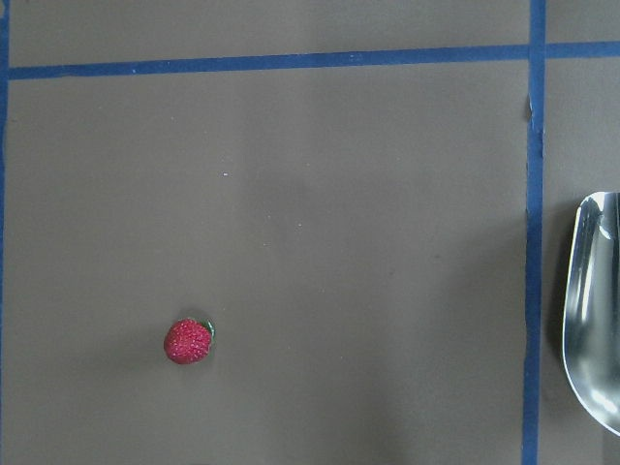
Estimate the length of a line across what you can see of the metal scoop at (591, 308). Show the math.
Real span ≈ 13.3 cm
Opposite edges: (591, 195), (591, 414)
Span in pixels = 414 − 195 = 219 px
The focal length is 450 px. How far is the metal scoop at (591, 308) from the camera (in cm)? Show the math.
Depth = focal length × real span ÷ span in pixels = 450 × 13.3 ÷ 219 = 27.3 cm
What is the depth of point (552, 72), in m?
0.297
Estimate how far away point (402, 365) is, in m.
0.311
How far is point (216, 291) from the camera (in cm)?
32.9
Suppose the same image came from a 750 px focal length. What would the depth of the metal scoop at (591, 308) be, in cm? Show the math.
Depth = focal length × real span ÷ span in pixels = 750 × 13.3 ÷ 219 = 45.5 cm
